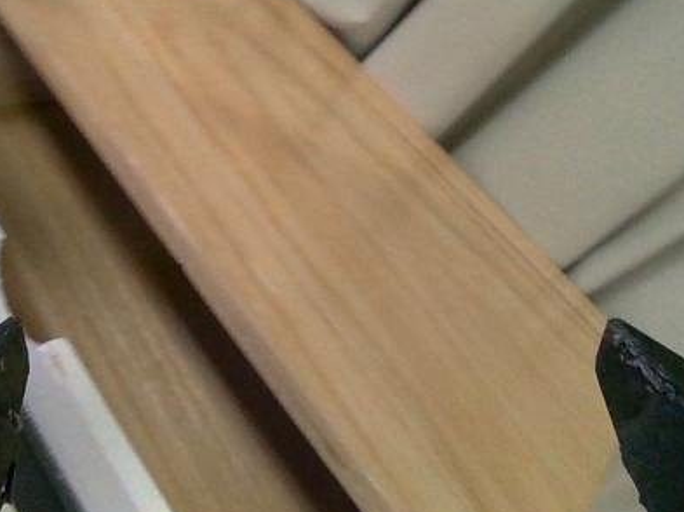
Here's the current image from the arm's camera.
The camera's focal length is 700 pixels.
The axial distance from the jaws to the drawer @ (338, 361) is 112 mm.
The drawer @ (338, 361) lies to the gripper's right.
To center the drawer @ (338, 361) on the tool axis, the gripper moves 26 mm to the right and 114 mm down.
